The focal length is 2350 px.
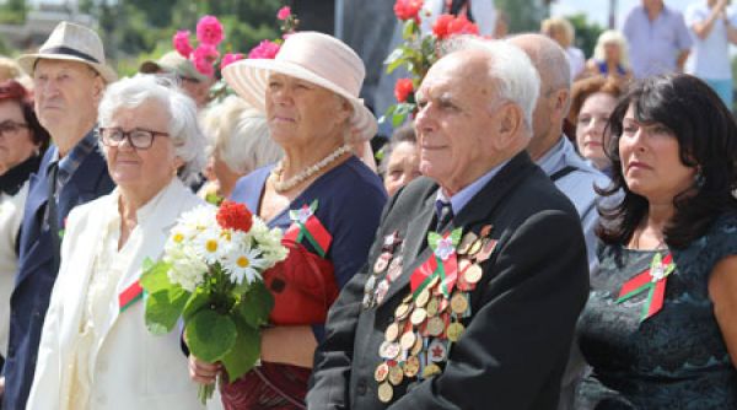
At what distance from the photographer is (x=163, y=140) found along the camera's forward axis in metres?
10.6

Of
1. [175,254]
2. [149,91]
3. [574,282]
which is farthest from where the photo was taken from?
[149,91]

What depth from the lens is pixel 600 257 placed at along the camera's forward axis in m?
8.79

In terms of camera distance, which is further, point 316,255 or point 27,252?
point 27,252

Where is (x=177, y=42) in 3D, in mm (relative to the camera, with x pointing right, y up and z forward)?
(-1322, 1126, 16266)

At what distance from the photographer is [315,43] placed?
10.1 metres

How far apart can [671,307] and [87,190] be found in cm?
478

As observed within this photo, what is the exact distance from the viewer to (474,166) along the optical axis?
8000 mm

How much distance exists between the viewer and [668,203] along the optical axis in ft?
27.5

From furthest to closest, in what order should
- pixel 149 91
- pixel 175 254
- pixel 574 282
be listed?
pixel 149 91 → pixel 175 254 → pixel 574 282

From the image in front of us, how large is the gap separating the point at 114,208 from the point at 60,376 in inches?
34.6

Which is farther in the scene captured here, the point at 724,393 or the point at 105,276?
the point at 105,276

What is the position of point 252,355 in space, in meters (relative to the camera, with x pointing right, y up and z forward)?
(-0.44, -0.57, 8.85)

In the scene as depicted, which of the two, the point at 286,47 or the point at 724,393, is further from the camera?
the point at 286,47

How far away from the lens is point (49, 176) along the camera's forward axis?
12.3 metres

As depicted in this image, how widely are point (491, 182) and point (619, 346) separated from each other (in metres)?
0.75

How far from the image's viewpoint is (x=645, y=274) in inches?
322

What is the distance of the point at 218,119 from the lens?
1252 centimetres

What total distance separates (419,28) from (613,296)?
444 centimetres

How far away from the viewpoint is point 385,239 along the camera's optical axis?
8492 millimetres

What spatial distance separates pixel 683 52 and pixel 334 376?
15.5 meters

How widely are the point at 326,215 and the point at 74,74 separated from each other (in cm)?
379

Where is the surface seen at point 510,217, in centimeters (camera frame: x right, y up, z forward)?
(46, -4, 759)
